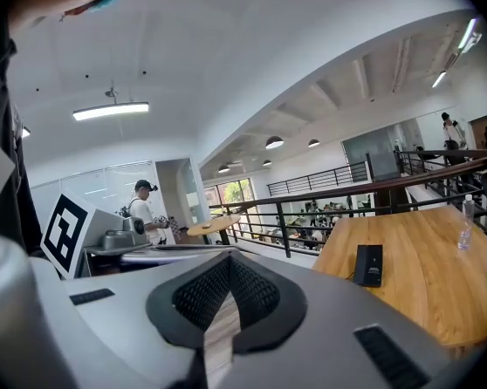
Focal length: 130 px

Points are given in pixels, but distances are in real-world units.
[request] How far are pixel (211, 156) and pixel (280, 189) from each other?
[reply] about 5.85 m
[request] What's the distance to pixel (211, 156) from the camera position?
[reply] about 2.84 m
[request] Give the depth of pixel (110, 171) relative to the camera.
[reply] about 1.94 m
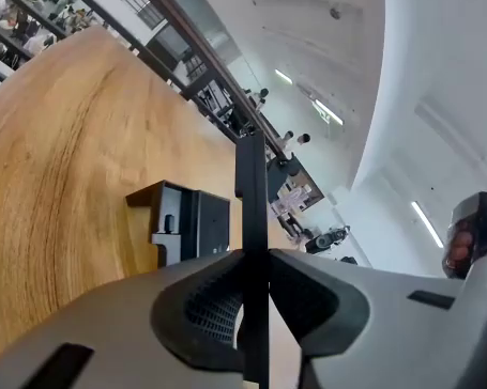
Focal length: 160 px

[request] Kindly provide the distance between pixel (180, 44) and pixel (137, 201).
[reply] about 6.63 m
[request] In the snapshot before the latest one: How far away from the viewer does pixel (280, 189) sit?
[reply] about 7.86 m
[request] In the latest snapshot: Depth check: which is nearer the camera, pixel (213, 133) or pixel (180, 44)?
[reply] pixel (213, 133)
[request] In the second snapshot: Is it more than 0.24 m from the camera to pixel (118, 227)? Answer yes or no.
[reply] no
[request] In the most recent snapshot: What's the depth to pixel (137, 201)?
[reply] about 0.19 m
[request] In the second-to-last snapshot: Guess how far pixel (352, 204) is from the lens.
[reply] about 5.48 m
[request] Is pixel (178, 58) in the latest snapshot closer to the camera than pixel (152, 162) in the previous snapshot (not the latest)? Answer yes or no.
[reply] no
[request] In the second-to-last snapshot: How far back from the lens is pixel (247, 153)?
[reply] about 6.44 m
